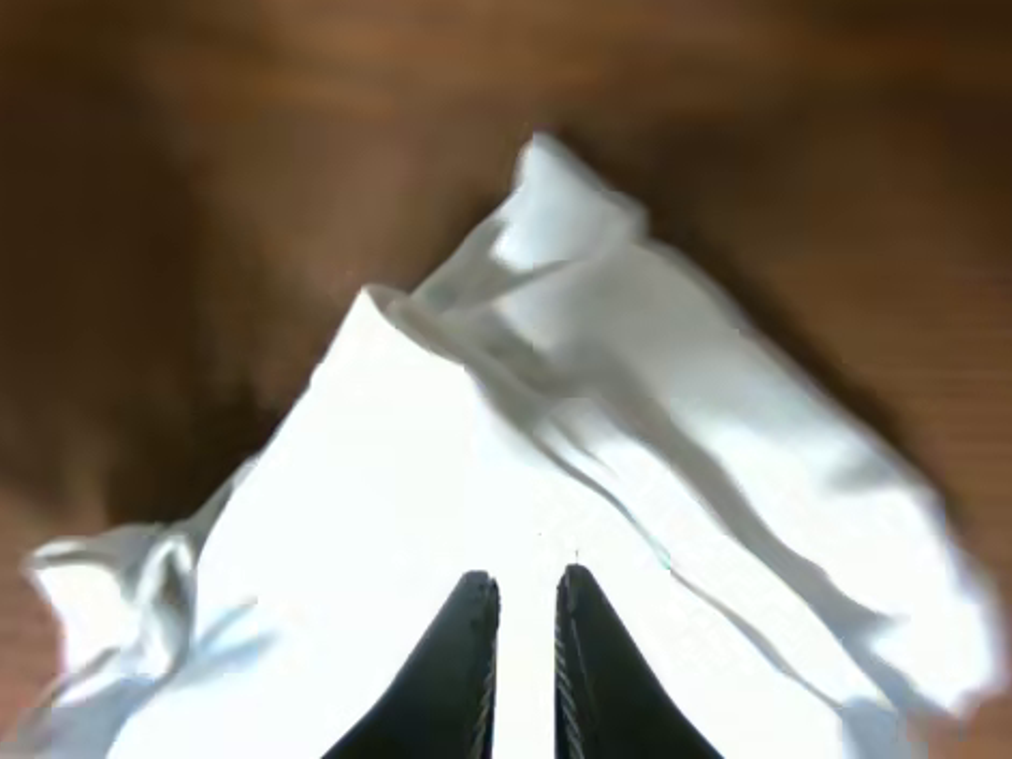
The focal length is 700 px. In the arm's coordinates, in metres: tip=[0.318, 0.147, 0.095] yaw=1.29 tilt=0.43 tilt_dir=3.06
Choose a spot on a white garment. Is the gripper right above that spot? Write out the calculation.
White garment: pixel (555, 416)
Spot straight below the gripper: (559, 497)
Error right in the picture: about -0.001 m
Error up in the picture: about 0.022 m
Picture right, in the arm's axes = (cos(yaw), sin(yaw)) = (cos(1.29), sin(1.29)) = (0.277, 0.961)
Picture up, in the arm's axes = (-sin(yaw), cos(yaw)) = (-0.961, 0.277)
Move = error right * picture right + error up * picture up = -0.001 * (0.277, 0.961) + 0.022 * (-0.961, 0.277) = (-0.021, 0.005) m
Target = tip + move = (0.318, 0.147) + (-0.021, 0.005) = (0.297, 0.152) m
Length of the move = sqrt((-0.021)^2 + 0.005^2) = 0.022 m
Lined up (within 0.02 m)? 0.022 >= 0.02, so no
